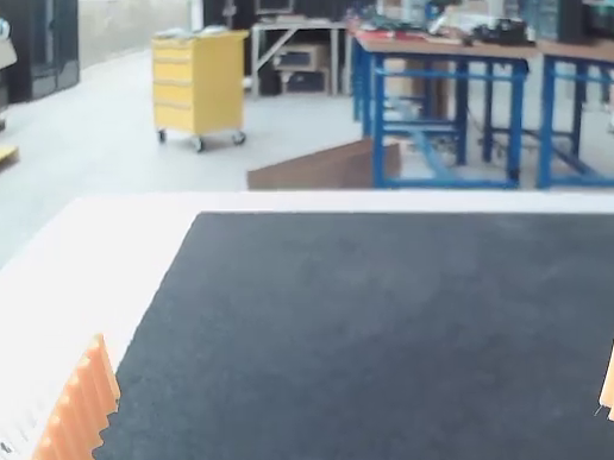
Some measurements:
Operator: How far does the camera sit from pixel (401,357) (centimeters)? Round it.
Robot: 59 cm
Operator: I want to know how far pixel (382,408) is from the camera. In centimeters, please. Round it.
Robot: 51 cm
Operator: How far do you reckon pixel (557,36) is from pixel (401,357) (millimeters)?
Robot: 2758 mm
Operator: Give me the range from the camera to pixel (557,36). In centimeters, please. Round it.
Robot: 287 cm
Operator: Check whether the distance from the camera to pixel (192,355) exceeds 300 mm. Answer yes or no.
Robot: Yes
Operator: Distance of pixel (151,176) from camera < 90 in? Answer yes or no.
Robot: No
